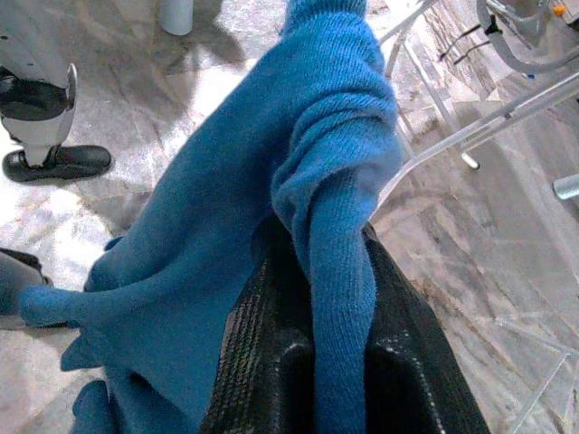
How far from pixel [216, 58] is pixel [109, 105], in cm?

Pixel [109, 105] and pixel [216, 58] are 30.9 cm apart.

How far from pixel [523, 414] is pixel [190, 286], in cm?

Pixel [190, 286] and pixel [523, 414] are 125.9 cm apart.

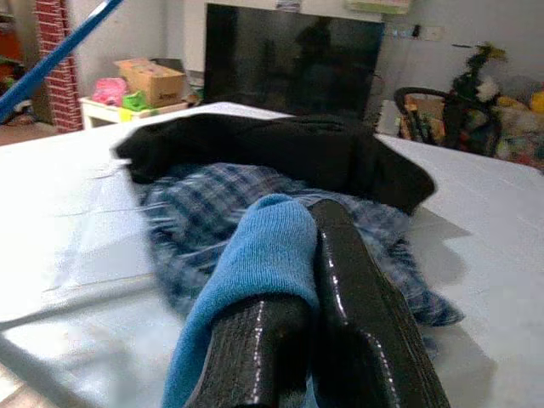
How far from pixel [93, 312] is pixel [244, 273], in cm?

Pixel [244, 273] and pixel [93, 312] are 21.7 cm apart.

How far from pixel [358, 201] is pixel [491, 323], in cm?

Pixel [491, 323] and pixel [358, 201] are 14.3 cm apart.

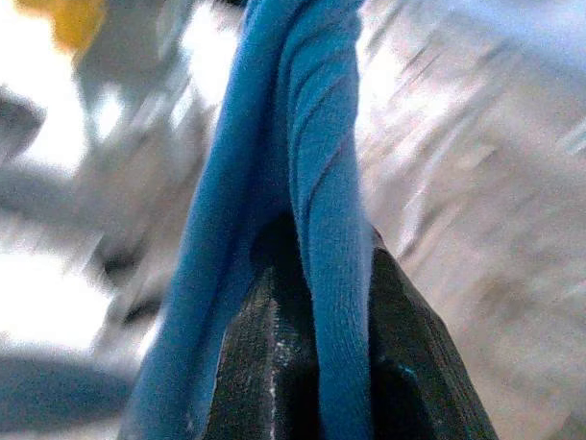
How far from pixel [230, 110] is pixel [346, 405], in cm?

Pixel [346, 405] and pixel [230, 110] are 5.6 cm apart.

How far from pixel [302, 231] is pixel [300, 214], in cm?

Pixel [300, 214] and pixel [302, 231] are 0.3 cm apart.

